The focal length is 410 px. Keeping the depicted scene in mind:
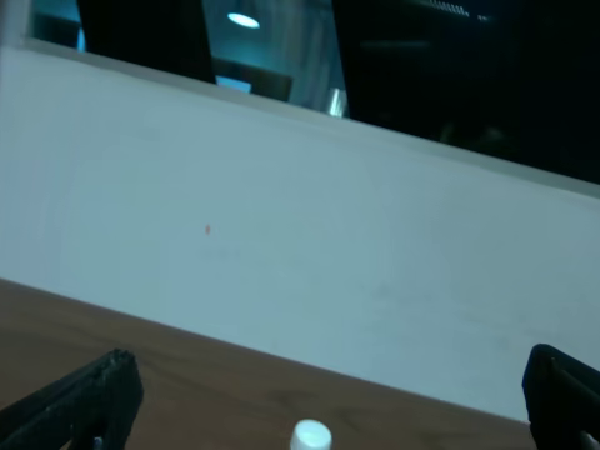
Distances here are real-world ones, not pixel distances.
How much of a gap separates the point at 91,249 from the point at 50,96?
9.21 inches

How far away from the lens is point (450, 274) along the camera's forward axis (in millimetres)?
574

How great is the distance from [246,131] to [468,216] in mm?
335

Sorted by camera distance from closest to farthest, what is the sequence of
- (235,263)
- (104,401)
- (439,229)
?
(104,401), (439,229), (235,263)

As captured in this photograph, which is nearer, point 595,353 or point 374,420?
point 374,420

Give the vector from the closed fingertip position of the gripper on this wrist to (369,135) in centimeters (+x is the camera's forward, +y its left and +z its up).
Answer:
(46.5, -9.2, 15.8)

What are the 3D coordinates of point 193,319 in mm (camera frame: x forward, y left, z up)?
(644, 166, -148)

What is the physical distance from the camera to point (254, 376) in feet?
1.862

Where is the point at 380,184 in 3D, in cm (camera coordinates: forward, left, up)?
(56.8, -11.4, 5.7)

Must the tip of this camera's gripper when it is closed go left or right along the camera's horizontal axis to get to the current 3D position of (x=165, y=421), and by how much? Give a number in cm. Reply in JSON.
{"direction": "left", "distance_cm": 15.0}

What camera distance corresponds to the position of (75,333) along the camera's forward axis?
571mm

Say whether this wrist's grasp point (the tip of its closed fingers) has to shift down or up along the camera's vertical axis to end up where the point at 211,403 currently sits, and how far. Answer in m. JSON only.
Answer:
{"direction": "down", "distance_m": 0.180}

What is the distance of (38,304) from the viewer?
0.621 meters

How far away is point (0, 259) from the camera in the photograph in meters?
0.673

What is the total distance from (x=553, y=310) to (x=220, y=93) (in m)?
0.572

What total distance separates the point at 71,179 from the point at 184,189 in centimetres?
17.8

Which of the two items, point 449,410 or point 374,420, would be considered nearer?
point 374,420

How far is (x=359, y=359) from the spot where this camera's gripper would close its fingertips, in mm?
552

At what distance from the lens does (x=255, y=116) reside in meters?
0.580

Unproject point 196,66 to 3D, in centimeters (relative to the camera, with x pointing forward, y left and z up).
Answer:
(59.6, 14.9, 22.9)

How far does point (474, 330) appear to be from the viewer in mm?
582

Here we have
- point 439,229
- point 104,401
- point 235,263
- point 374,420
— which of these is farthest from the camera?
point 235,263

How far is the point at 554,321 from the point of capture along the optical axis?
0.566 metres

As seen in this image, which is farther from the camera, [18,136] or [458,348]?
[18,136]

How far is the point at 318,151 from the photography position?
0.574m

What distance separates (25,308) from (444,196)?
2.031 ft

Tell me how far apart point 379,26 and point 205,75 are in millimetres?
257
